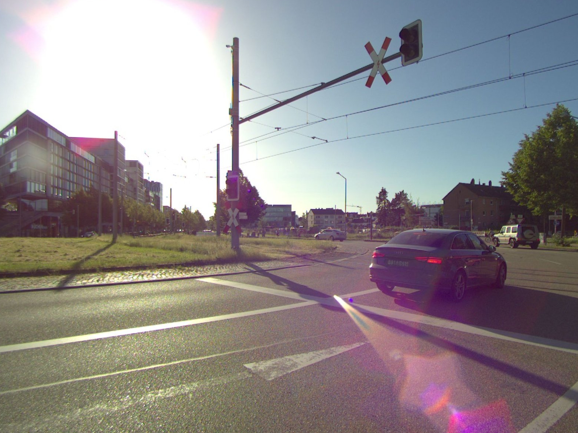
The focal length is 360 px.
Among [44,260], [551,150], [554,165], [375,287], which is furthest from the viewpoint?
[551,150]

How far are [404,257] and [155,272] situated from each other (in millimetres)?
6546

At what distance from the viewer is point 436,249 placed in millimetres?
6975

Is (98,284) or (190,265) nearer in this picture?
(98,284)

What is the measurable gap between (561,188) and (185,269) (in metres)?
32.9

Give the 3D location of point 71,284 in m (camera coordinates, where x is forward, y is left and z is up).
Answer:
(8.20, 5.01, -1.51)

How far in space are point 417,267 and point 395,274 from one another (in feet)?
1.30

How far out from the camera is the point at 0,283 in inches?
308

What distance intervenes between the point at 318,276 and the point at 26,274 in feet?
24.9

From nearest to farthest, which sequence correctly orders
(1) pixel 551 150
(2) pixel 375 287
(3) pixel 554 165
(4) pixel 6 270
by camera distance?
(2) pixel 375 287 < (4) pixel 6 270 < (3) pixel 554 165 < (1) pixel 551 150

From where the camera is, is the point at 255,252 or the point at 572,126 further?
the point at 572,126

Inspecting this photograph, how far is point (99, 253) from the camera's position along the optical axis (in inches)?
537

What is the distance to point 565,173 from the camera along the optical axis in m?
31.2

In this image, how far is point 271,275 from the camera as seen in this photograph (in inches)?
392

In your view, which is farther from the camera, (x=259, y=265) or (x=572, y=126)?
(x=572, y=126)

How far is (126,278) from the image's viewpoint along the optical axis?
8.88 m

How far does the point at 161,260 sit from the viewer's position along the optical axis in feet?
38.2

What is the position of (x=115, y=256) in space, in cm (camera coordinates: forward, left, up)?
(1166, 568, -127)

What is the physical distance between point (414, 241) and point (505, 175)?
35.5 metres

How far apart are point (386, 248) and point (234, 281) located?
3.74 m

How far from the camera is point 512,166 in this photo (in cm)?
3536

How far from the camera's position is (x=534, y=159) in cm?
3282

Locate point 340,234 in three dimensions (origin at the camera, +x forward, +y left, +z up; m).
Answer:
(43.30, -6.09, -2.02)
